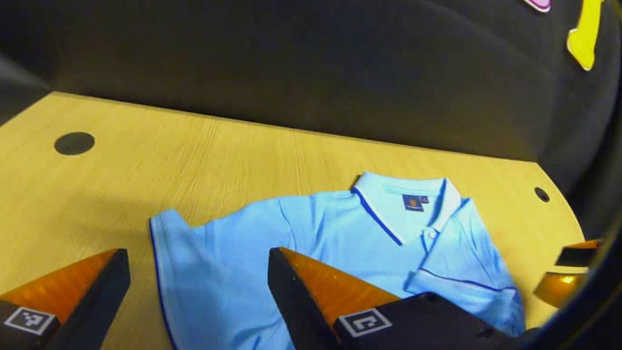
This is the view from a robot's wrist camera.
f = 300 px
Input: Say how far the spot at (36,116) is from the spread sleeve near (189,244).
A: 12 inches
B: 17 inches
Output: A
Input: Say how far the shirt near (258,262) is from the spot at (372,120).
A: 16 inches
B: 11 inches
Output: B
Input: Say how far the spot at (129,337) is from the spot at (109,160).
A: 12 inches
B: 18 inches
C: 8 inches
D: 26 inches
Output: C
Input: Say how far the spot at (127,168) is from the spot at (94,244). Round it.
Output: 4 inches.
